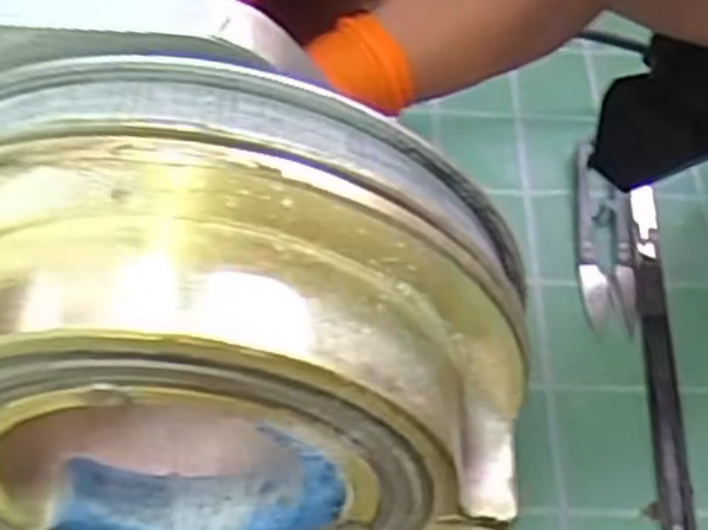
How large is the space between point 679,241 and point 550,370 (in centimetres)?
8.2

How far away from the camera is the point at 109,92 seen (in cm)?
13.9

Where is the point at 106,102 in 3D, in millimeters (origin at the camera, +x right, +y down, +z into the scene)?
(-36, -24, 139)

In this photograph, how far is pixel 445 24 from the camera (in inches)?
7.55

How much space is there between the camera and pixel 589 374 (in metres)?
0.351

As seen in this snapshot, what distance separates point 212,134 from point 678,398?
0.845ft

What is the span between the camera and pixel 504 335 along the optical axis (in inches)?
6.21

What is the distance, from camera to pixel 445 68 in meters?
0.197

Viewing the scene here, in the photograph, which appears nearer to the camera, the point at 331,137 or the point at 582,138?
the point at 331,137

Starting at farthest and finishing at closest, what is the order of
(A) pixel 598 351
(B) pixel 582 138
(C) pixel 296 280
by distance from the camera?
(B) pixel 582 138
(A) pixel 598 351
(C) pixel 296 280

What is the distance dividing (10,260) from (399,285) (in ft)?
0.195

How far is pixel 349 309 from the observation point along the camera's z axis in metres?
0.141

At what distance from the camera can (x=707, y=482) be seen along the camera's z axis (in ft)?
1.050

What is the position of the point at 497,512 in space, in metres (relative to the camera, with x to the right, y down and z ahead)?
(0.026, 0.044, 0.170)

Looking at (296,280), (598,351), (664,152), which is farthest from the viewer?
(598,351)

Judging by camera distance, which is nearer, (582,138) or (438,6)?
(438,6)

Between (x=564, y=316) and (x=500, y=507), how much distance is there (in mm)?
205

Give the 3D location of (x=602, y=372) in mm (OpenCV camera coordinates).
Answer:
(93, 40, 351)

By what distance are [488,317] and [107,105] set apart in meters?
0.068

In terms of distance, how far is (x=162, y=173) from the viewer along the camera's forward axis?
132 mm

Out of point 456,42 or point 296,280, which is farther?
point 456,42

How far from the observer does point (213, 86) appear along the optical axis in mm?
141

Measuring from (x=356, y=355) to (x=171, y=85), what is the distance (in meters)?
0.048
